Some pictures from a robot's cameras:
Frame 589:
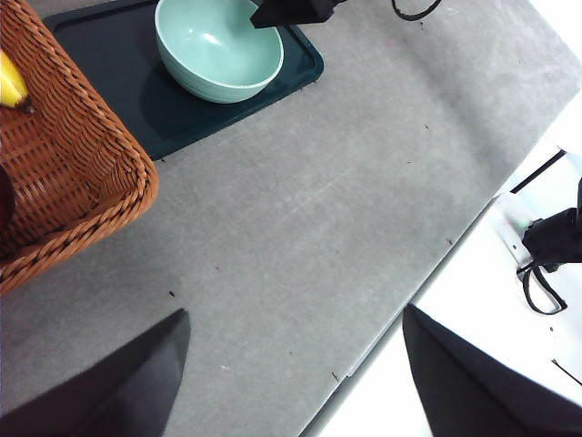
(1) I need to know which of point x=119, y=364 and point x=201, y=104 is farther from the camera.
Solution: point x=201, y=104
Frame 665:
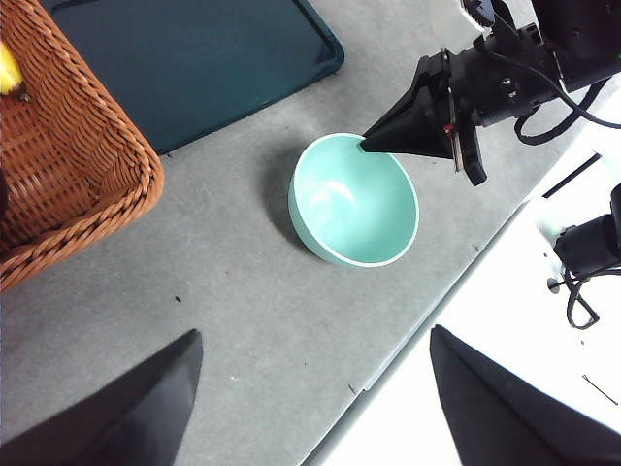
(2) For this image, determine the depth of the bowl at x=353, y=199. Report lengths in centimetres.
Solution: 43.2 centimetres
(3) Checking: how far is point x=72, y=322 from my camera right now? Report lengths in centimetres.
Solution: 29.9 centimetres
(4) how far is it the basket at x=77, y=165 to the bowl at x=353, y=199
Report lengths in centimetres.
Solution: 23.7 centimetres
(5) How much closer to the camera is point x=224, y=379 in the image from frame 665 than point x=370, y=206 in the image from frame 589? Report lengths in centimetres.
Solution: 13.1 centimetres
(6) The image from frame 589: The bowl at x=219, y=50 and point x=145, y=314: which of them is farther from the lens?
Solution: the bowl at x=219, y=50
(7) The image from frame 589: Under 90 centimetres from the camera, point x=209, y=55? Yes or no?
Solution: yes
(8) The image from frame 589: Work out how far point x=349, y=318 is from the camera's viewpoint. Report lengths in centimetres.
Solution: 39.5 centimetres
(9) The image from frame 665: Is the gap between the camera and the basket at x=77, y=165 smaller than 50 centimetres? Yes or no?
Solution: yes
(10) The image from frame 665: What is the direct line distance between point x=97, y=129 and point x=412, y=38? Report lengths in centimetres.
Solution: 42.5 centimetres
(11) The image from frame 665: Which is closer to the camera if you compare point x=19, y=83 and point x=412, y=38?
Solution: point x=19, y=83
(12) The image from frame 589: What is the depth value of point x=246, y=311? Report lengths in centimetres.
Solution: 35.6 centimetres
